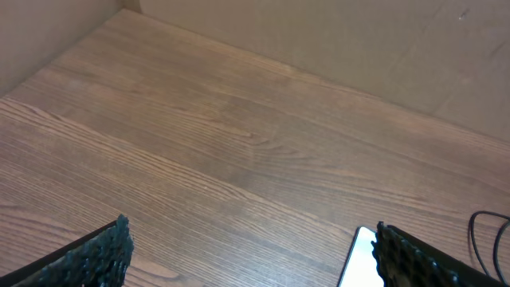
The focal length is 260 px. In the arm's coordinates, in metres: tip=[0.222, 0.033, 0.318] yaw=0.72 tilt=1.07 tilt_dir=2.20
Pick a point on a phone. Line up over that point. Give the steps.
Phone: pixel (360, 275)
Going straight down, the gripper lands: below the picture
Error right in the picture ≈ 0.226 m
Error up in the picture ≈ 0.037 m
Picture right, in the arm's axes = (cos(yaw), sin(yaw)) = (cos(0.72), sin(0.72)) = (0.752, 0.659)
Picture up, in the arm's axes = (-sin(yaw), cos(yaw)) = (-0.659, 0.752)
Move = error right × picture right + error up × picture up = 0.226 × (0.752, 0.659) + 0.037 × (-0.659, 0.752) = (0.146, 0.177) m
Goal = tip + move = (0.222, 0.033) + (0.146, 0.177) = (0.368, 0.210) m
Distance to move = √(0.146² + 0.177²) = 0.229 m
Lined up to begin with (within 0.02 m)? 0.229 ≥ 0.02, so no
